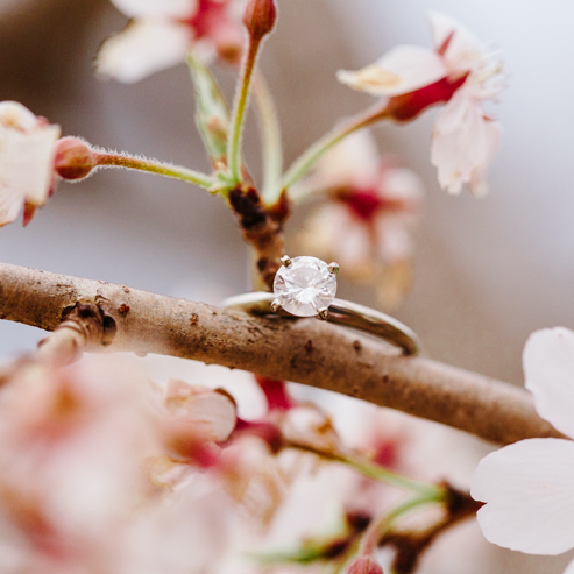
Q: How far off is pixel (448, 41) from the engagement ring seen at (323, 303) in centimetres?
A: 3 centimetres.
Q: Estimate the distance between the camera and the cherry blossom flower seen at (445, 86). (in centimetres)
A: 10 centimetres.
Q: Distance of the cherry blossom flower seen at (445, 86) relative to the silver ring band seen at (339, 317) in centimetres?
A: 3 centimetres.
